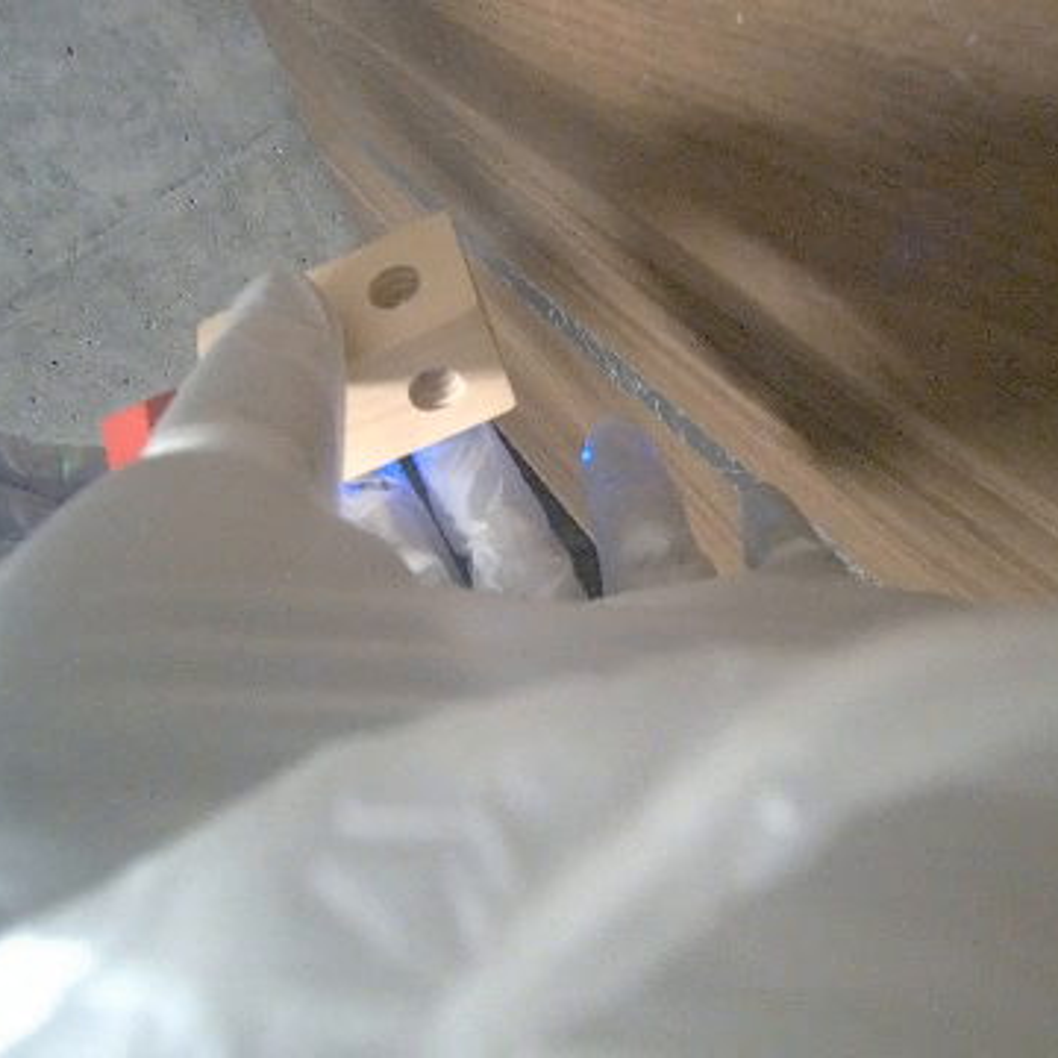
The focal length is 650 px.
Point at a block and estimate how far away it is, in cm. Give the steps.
Pixel: (404, 336)
Endpoints: (364, 247), (430, 441)
Apparent size = √((430 − 364)² + (441 − 247)²) = 205 px
True size ≈ 3.9 cm
Depth = focal length × true size / apparent size = 650 × 3.9 / 205 = 12.4 cm
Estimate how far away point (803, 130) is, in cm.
14.6
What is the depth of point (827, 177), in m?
0.15
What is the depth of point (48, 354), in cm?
66.6
